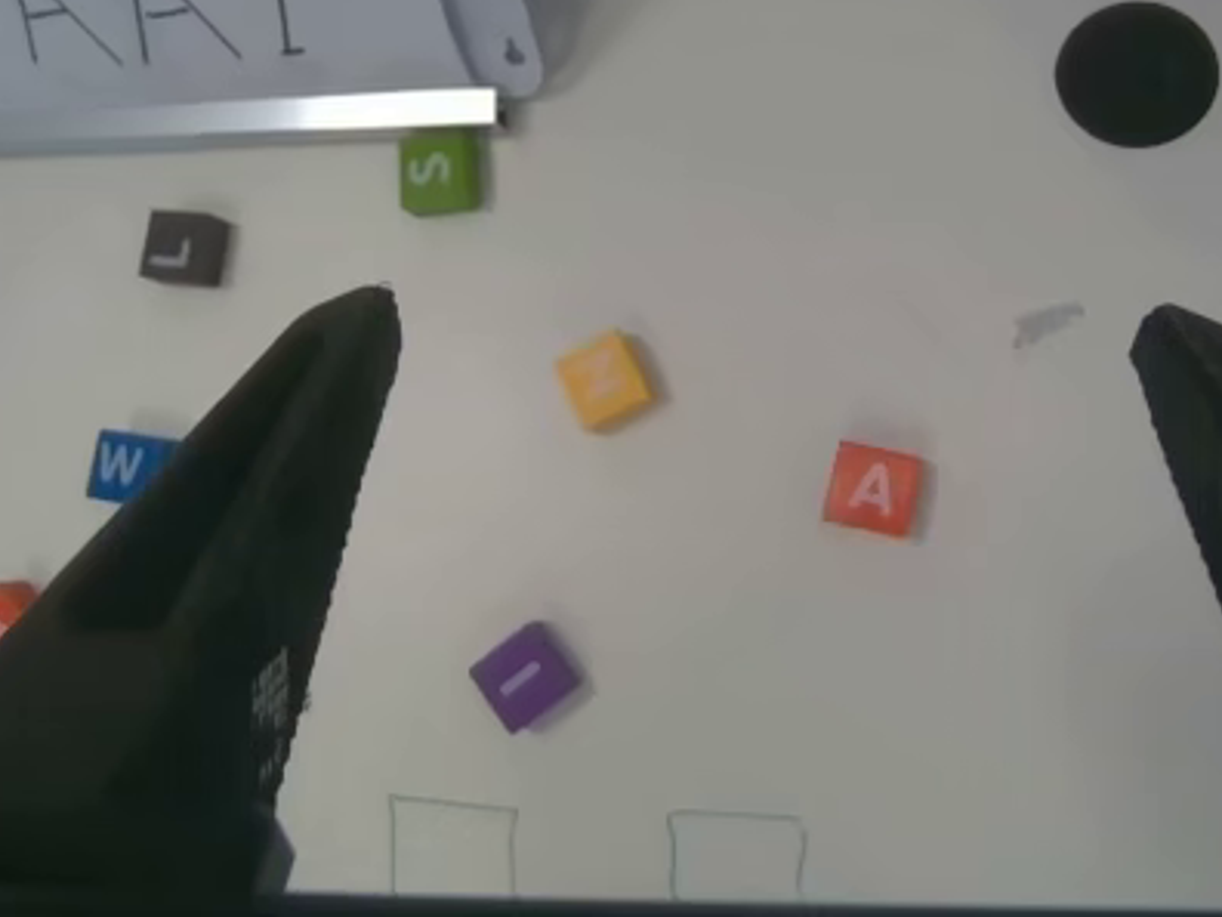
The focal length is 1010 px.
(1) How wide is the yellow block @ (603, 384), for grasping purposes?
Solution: 2.9 centimetres
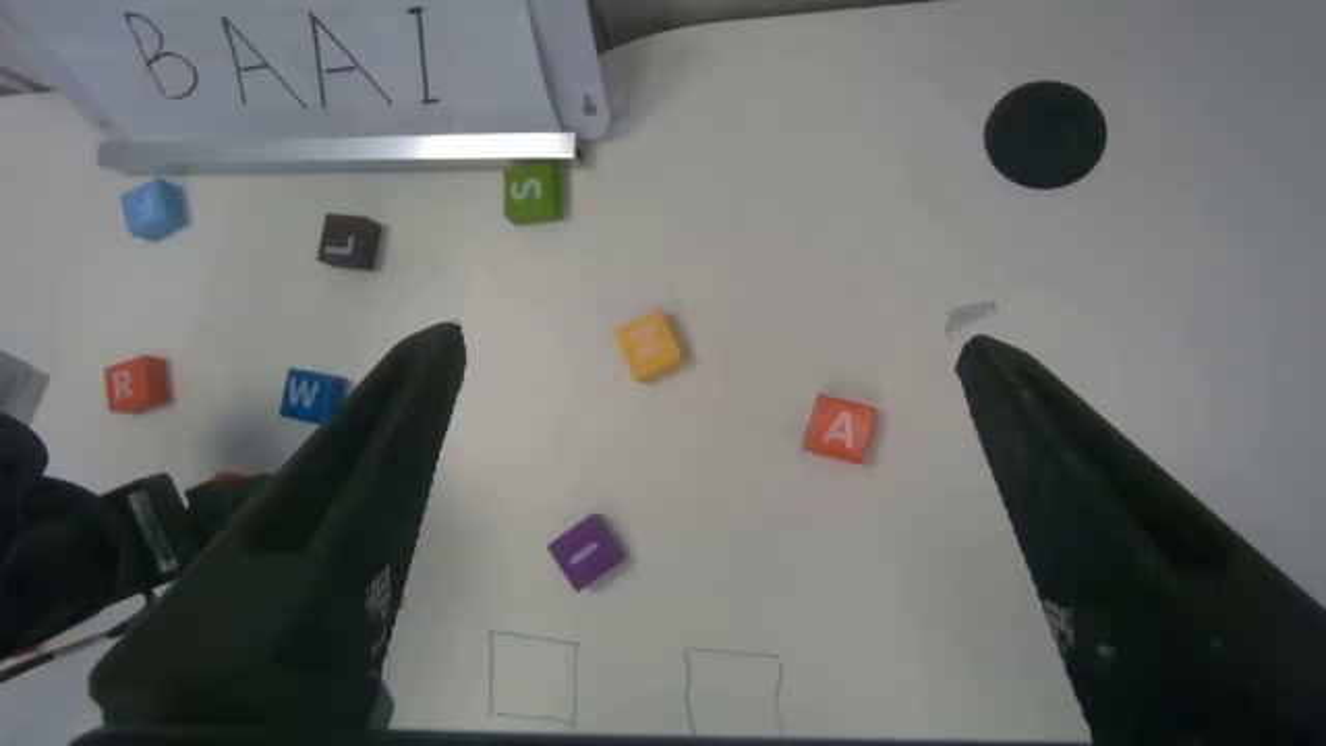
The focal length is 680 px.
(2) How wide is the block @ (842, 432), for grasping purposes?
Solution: 3.3 centimetres
